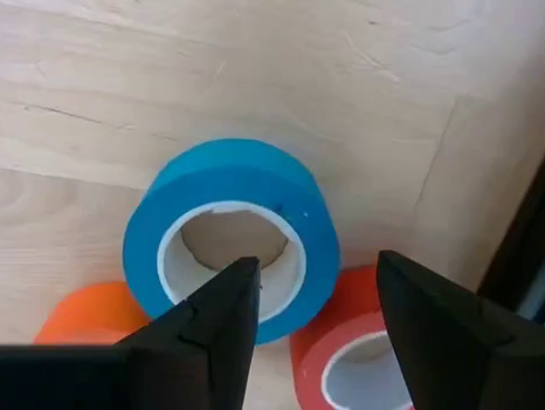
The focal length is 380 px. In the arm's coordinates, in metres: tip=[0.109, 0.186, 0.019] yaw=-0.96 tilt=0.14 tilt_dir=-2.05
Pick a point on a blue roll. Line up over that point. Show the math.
Blue roll: at (234, 175)
Going straight down, the gripper lands at: (317, 266)
Offset right in the picture ≈ -0.022 m
Offset up in the picture ≈ 0.029 m
Picture right, in the arm's axes = (cos(yaw), sin(yaw)) = (cos(-0.96), sin(-0.96)) = (0.574, -0.819)
Picture up, in the arm's axes = (-sin(yaw), cos(yaw)) = (0.819, 0.574)
Move = offset right × picture right + offset up × picture up = -0.022 × (0.574, -0.819) + 0.029 × (0.819, 0.574) = (0.011, 0.035) m
Target = tip + move = (0.109, 0.186) + (0.011, 0.035) = (0.120, 0.221) m
Distance to move = √(0.011² + 0.035²) = 0.037 m
Lined up to begin with (within 0.02 m)? 0.037 ≥ 0.02, so no
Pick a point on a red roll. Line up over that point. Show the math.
Red roll: at (345, 368)
Going straight down, the gripper lands at: (317, 266)
Offset right in the picture ≈ 0.017 m
Offset up in the picture ≈ -0.063 m
Picture right, in the arm's axes = (cos(yaw), sin(yaw)) = (cos(-0.96), sin(-0.96)) = (0.574, -0.819)
Picture up, in the arm's axes = (-sin(yaw), cos(yaw)) = (0.819, 0.574)
Move = offset right × picture right + offset up × picture up = 0.017 × (0.574, -0.819) + (-0.063) × (0.819, 0.574) = (-0.042, -0.050) m
Target = tip + move = (0.109, 0.186) + (-0.042, -0.050) = (0.067, 0.136) m
Distance to move = √((-0.042)² + (-0.050)²) = 0.065 m
Lined up to begin with (within 0.02 m)? 0.065 ≥ 0.02, so no
